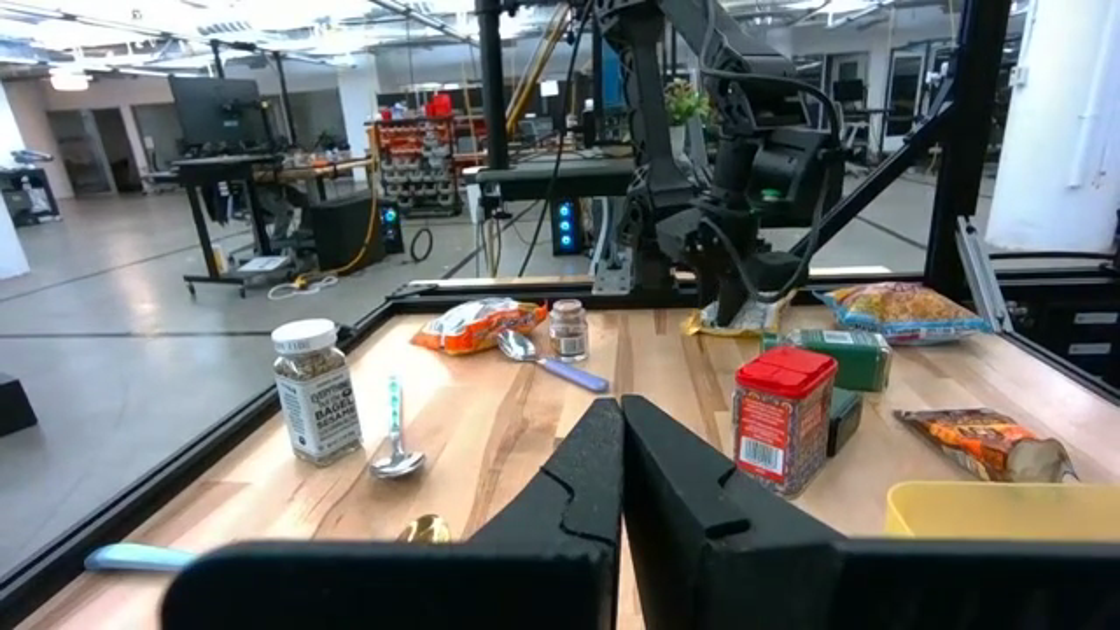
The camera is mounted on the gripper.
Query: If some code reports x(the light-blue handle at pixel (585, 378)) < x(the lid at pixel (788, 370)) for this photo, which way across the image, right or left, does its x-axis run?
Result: right
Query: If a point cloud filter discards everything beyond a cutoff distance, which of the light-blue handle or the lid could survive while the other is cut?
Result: the lid
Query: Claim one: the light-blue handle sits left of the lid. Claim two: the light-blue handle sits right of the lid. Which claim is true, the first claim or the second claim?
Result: the first claim
